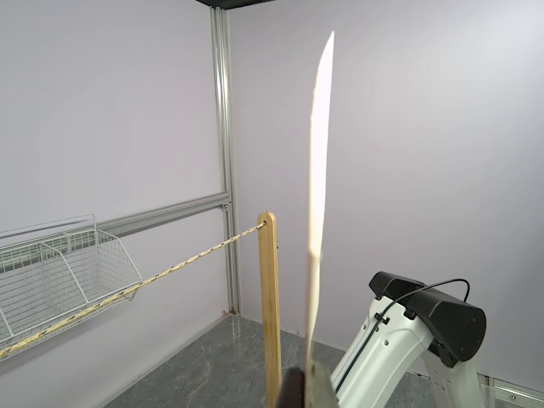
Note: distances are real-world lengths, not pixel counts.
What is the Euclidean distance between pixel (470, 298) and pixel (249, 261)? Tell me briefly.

65.7 cm or so.

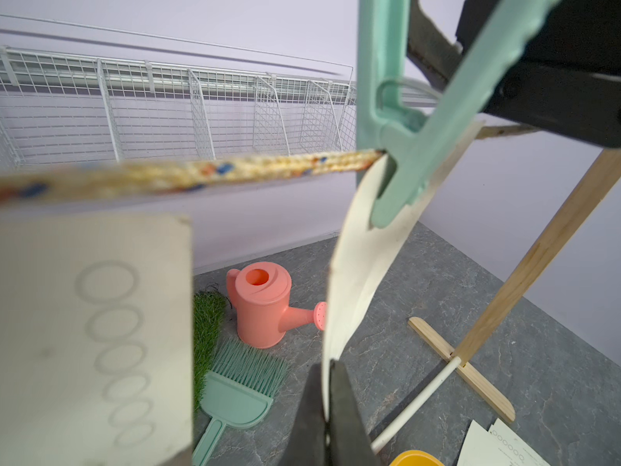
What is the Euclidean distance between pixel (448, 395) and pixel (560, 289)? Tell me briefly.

47.4 cm or so.

